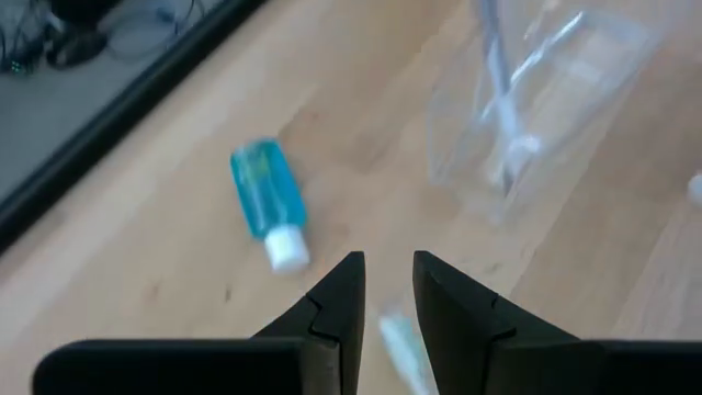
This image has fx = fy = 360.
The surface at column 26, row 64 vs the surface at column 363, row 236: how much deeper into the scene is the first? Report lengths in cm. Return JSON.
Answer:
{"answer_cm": 159.7}
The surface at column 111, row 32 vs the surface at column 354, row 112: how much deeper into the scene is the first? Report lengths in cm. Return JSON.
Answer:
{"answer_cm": 153.7}
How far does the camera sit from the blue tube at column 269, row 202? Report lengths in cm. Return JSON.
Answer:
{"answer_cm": 21.6}
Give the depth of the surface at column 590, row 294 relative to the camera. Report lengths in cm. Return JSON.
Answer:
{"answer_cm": 18.4}
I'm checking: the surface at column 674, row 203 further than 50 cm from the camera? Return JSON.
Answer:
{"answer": false}
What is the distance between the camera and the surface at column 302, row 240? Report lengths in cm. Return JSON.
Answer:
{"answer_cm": 21.0}
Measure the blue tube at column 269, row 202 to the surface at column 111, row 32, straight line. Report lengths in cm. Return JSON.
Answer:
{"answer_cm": 215.6}
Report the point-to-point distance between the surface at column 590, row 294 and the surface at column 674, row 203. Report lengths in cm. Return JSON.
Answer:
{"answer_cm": 7.2}
